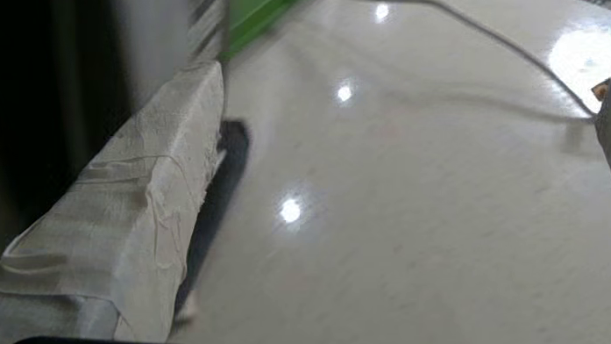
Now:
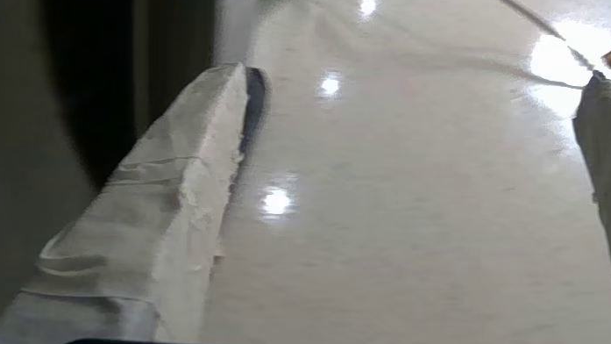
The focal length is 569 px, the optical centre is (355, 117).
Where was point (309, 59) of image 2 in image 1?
[294, 100]
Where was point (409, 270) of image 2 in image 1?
[383, 322]
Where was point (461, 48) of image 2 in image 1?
[448, 84]
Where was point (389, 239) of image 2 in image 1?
[365, 289]
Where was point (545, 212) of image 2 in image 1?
[525, 256]
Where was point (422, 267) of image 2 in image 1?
[396, 317]
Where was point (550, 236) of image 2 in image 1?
[528, 281]
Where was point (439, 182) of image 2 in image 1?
[419, 228]
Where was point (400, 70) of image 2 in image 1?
[385, 110]
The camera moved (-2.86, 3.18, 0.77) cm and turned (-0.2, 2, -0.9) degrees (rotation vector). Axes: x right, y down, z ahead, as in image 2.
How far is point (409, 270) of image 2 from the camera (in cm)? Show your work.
In image 1: (383, 322)
Lens distortion: small
Corrected for the turn = (383, 322) rotated by (0.2, -2, 0.9) degrees = (360, 320)
Disparity in y = 320 - 270 = 50 px
Pixels from centre = 320 - 117 = 203 px
Depth = (focal length * move down - pixels from centre * move ahead) / disparity = (569 * 3.18 - 203 * 0.77) / 50 = (1809.42 - 156.31) / 50 = 1653.11 / 50 = 33.1 cm
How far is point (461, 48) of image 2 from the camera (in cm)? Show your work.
In image 1: (448, 84)
Lens distortion: small
Corrected for the turn = (448, 84) rotated by (0.2, -2, 0.9) degrees = (428, 83)
Disparity in y = 83 - 48 = 35 px
Pixels from centre = 83 - 117 = -34 px
Depth = (focal length * move down - pixels from centre * move ahead) / disparity = (569 * 3.18 - (-34) * 0.77) / 35 = (1809.42 - (-26.18)) / 35 = 1835.6 / 35 = 52.4 cm
